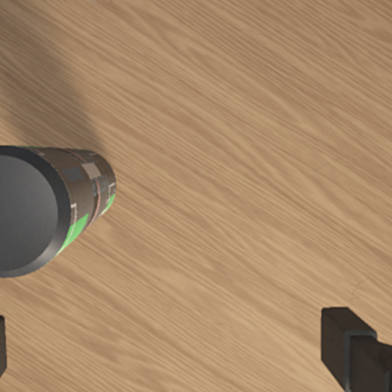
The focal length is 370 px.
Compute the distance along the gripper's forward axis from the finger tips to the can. Roughly 0.016 m
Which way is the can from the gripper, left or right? Left
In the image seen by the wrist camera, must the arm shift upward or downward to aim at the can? Up
